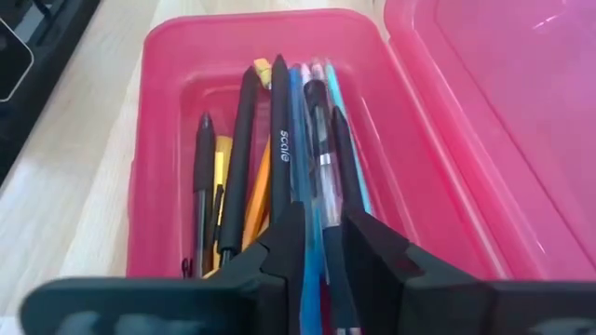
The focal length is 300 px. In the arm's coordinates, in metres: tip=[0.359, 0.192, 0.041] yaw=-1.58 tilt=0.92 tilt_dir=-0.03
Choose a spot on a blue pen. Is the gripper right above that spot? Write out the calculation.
Blue pen: at (300, 140)
Spot straight below the gripper: (325, 225)
Error right in the image ≈ -0.009 m
Error up in the image ≈ 0.047 m
Image right, in the arm's axes = (cos(yaw), sin(yaw)) = (cos(-1.58), sin(-1.58)) = (-0.009, -1.000)
Image up, in the arm's axes = (-sin(yaw), cos(yaw)) = (1.000, -0.009)
Move = error right × image right + error up × image up = -0.009 × (-0.009, -1.000) + 0.047 × (1.000, -0.009) = (0.047, 0.009) m
New position = tip + move = (0.359, 0.192) + (0.047, 0.009) = (0.406, 0.201) m
Distance to move = √(0.047² + 0.009²) = 0.048 m
Lined up (within 0.02 m)? 0.048 ≥ 0.02, so no
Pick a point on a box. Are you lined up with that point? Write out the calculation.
Box: at (168, 111)
Spot straight below the gripper: (325, 225)
Error right in the image ≈ -0.087 m
Error up in the image ≈ 0.079 m
Image right, in the arm's axes = (cos(yaw), sin(yaw)) = (cos(-1.58), sin(-1.58)) = (-0.009, -1.000)
Image up, in the arm's axes = (-sin(yaw), cos(yaw)) = (1.000, -0.009)
Move = error right × image right + error up × image up = -0.087 × (-0.009, -1.000) + 0.079 × (1.000, -0.009) = (0.080, 0.086) m
New position = tip + move = (0.359, 0.192) + (0.080, 0.086) = (0.439, 0.278) m
Distance to move = √(0.080² + 0.086²) = 0.117 m
Lined up (within 0.02 m)? 0.117 ≥ 0.02, so no
